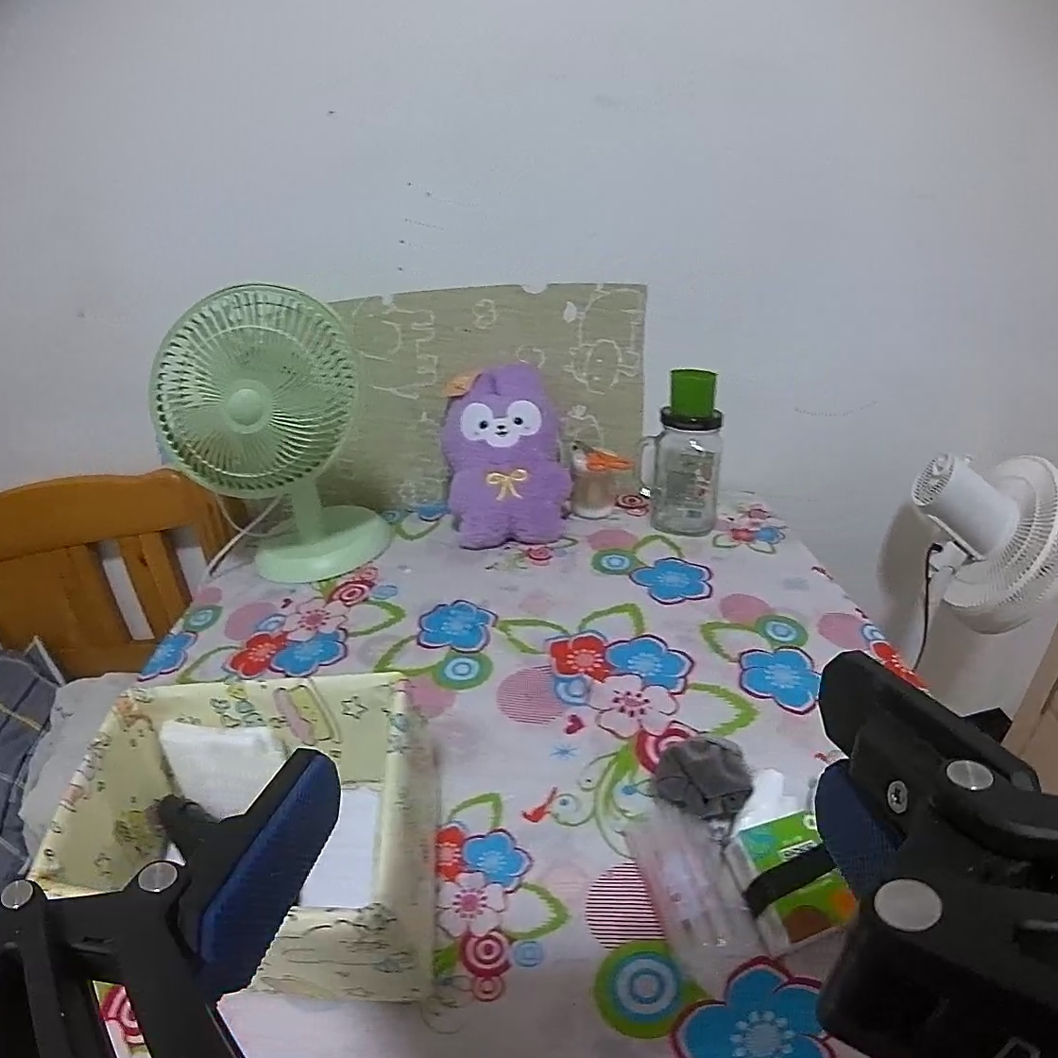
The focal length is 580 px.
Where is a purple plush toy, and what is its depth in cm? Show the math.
Position in the image: (512, 481)
Edge pixels: (447, 462), (558, 449)
Size in pixels = sqrt((558 - 447)**2 + (462 - 449)**2) = 112 px
Real size ~ 12.7 cm
Distance from the camera = focal length * real size / size in pixels = 580 * 12.7 / 112 = 65.8 cm
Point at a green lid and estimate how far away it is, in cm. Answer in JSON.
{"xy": [691, 396], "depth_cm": 59.5}
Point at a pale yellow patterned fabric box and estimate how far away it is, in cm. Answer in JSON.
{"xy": [360, 720], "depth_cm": 31.0}
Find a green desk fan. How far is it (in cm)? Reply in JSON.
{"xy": [255, 379], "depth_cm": 44.0}
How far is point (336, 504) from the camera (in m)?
0.745
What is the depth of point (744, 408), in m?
0.749
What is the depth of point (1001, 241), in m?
0.623
